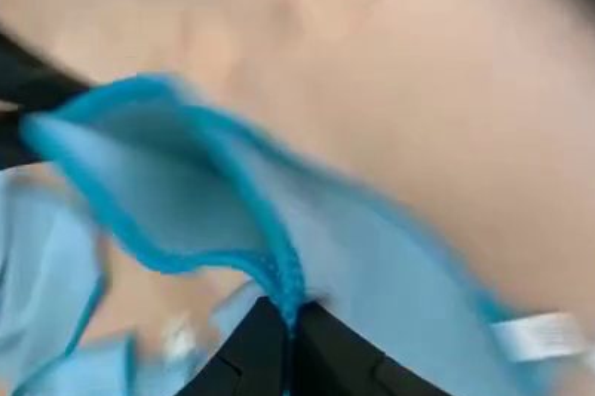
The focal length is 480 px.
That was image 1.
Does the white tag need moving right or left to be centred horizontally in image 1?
left
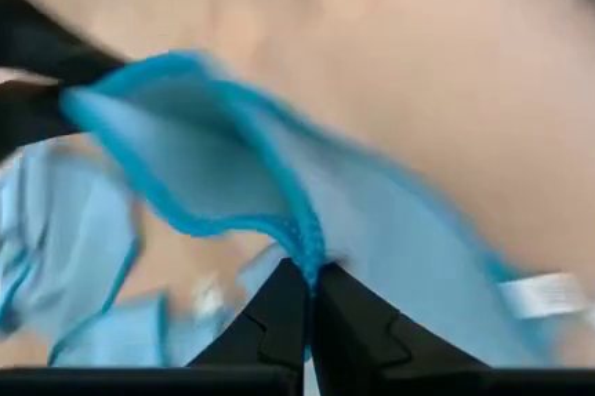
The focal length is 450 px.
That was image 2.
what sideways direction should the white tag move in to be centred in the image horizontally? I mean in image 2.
left
